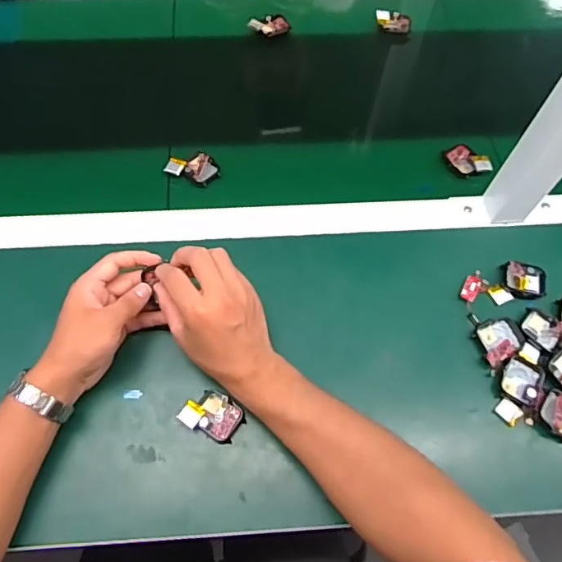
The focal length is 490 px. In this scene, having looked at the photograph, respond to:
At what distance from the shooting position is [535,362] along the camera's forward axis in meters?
0.489

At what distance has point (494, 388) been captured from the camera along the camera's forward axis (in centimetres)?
48.1

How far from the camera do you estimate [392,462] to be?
0.390 meters

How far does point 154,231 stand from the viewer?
0.550 meters

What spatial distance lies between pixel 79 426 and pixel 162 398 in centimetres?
7.8

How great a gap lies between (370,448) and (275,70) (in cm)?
92.2

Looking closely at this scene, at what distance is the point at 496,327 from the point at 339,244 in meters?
0.183

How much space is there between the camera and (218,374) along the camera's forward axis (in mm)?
431

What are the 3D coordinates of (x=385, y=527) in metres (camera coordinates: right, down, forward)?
(0.080, 0.188, 0.376)

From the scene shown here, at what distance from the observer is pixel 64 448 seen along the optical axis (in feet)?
1.443

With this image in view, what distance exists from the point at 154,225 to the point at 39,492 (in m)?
0.287

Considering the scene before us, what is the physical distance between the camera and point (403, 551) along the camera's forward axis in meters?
0.368

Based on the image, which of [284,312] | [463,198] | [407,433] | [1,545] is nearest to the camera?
[1,545]

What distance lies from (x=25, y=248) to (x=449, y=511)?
483 mm

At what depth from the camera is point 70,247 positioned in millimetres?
536

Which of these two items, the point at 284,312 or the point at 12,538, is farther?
the point at 284,312

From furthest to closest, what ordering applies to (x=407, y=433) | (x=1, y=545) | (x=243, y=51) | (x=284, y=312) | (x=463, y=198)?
(x=243, y=51), (x=463, y=198), (x=284, y=312), (x=407, y=433), (x=1, y=545)

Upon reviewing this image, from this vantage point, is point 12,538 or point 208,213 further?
point 208,213

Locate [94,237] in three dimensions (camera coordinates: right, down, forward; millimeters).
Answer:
(-209, -48, 547)

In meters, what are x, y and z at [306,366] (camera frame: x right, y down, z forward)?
(0.025, 0.085, 0.489)

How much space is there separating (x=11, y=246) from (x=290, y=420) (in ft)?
1.197

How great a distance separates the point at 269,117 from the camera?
1147mm

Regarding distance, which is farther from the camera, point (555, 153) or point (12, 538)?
point (555, 153)
